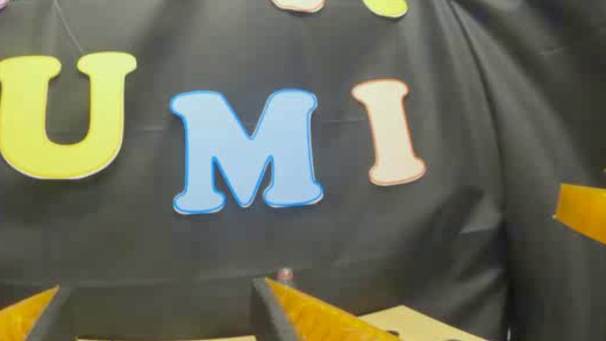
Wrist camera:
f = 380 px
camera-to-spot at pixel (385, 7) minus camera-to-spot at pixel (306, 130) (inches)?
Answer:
Around 7.8 inches.
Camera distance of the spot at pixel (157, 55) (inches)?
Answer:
Around 31.6 inches.
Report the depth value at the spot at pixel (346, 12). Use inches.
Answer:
Around 41.7 inches.
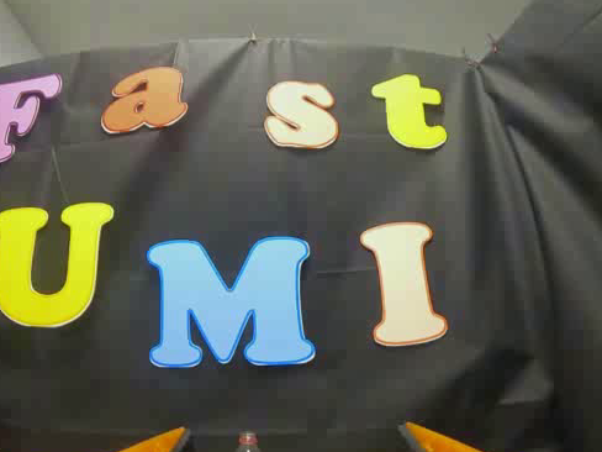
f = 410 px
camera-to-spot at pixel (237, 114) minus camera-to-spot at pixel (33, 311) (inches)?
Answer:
Around 10.4 inches.
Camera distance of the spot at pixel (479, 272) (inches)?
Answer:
Around 32.0 inches.
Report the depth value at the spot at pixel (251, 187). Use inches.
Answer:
Around 35.1 inches.
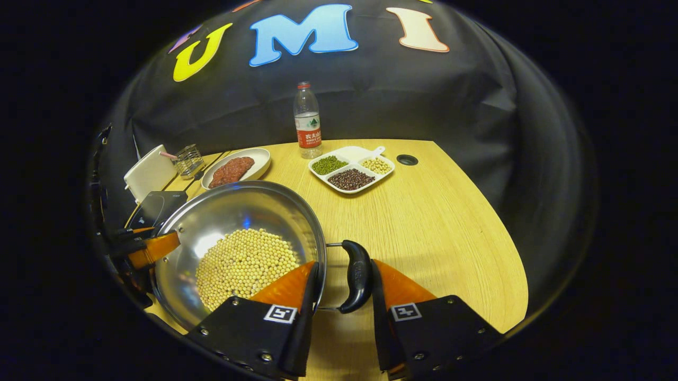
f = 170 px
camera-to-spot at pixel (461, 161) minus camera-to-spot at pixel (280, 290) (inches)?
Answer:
Around 15.2 inches.
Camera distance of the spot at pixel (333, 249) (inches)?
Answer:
Around 8.5 inches.
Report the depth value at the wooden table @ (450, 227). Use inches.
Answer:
Around 8.6 inches.
